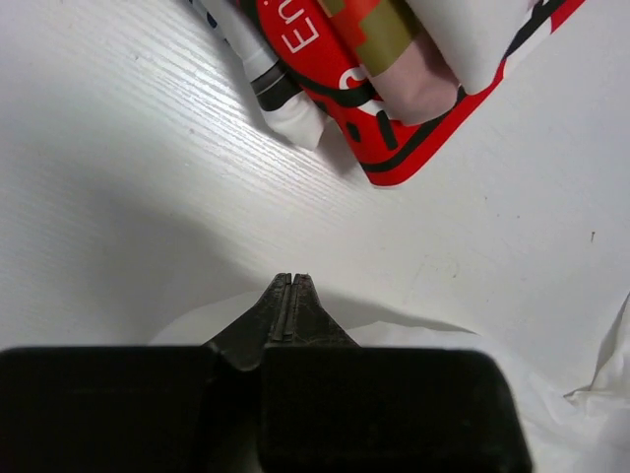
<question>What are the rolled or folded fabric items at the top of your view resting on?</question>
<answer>They are resting on a flat red item with black and white markings and on the pale surface around it.</answer>
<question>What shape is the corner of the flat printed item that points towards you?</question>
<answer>A rounded corner</answer>
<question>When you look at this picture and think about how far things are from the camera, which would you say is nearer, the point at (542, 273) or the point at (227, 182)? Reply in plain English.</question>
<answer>The point at (227, 182) is closer to the camera.</answer>
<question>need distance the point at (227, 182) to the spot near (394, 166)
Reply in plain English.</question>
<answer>Best guess: 3.6 inches.</answer>
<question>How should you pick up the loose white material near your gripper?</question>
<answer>Pinch a raised fold gently between your fingers and lift slowly so that it doesn't snag or slip.</answer>
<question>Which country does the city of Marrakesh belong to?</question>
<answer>Marrakesh is in Morocco.</answer>
